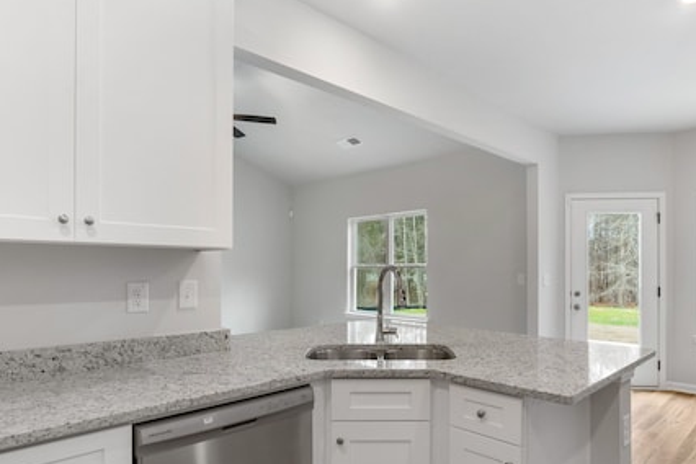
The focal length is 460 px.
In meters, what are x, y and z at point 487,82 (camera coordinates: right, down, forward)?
(1.07, -1.12, 3.49)

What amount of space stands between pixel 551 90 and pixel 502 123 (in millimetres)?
507

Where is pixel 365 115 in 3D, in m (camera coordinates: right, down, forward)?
(0.20, -1.20, 4.92)

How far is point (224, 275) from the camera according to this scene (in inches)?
260

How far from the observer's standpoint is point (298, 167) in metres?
6.80

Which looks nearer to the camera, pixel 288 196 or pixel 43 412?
pixel 43 412

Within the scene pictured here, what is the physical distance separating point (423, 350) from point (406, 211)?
12.2 feet

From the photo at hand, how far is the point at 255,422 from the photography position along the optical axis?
1.51 metres

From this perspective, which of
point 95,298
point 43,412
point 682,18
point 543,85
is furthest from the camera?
point 543,85

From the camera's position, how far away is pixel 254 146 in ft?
21.4

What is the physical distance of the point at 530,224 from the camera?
14.6 feet

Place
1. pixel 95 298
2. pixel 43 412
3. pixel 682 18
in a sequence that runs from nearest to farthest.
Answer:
pixel 43 412
pixel 95 298
pixel 682 18

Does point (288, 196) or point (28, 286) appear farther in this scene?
point (288, 196)

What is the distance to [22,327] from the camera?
1694mm

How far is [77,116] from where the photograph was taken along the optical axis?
1543 millimetres

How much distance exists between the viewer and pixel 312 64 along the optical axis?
8.48 feet

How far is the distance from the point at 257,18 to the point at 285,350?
62.5 inches

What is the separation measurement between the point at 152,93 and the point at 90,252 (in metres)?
0.64

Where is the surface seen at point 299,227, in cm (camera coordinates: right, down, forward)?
(-72, -4, 737)

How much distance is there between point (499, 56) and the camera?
309 cm

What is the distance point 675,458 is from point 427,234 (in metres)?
3.31

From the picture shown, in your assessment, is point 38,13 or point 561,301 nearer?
point 38,13

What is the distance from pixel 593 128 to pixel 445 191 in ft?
5.49
